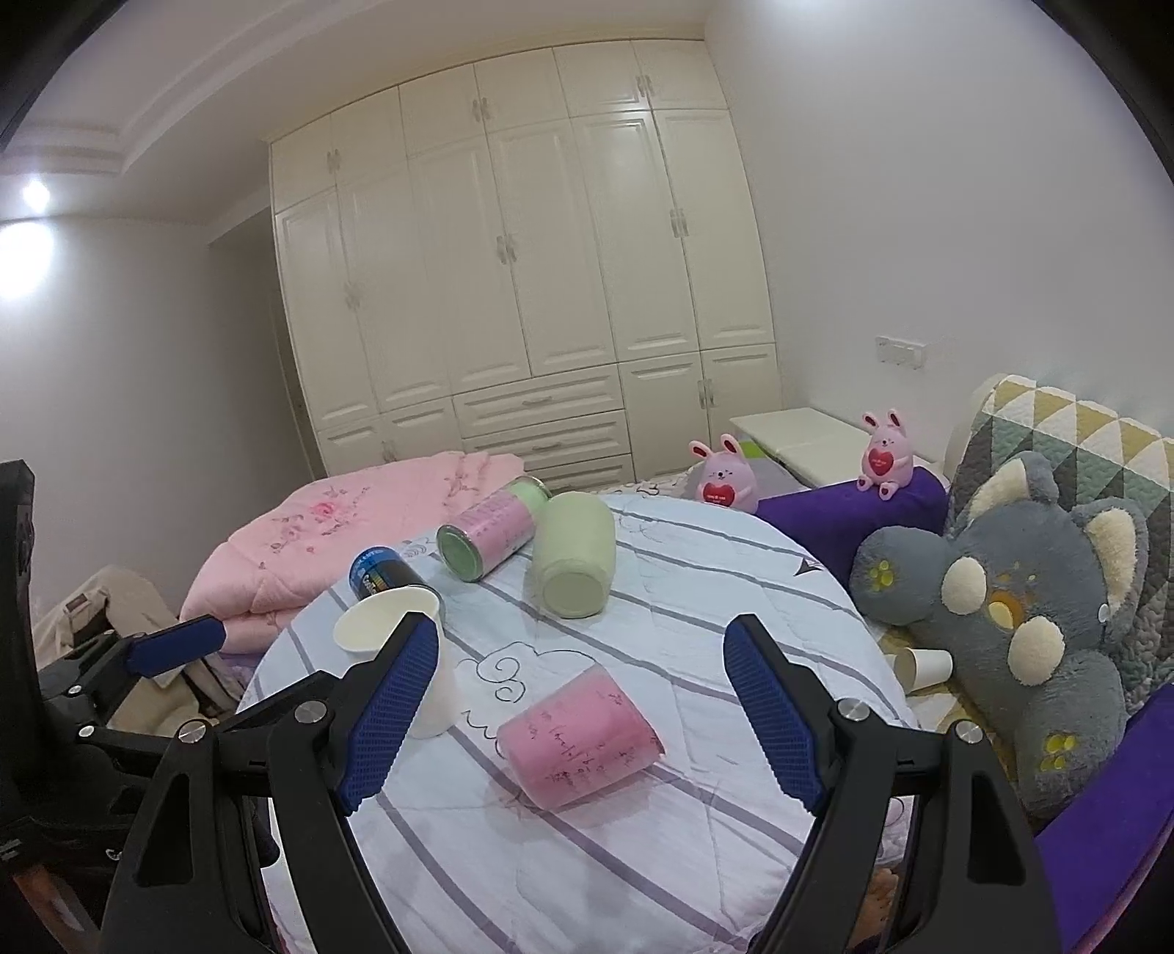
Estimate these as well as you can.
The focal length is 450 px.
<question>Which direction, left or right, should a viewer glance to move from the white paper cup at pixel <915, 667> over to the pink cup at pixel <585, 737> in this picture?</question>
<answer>left</answer>
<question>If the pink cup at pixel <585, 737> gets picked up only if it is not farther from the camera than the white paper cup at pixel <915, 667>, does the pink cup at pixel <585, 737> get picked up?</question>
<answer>yes</answer>
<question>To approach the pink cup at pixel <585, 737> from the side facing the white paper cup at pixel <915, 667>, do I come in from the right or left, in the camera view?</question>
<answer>right</answer>
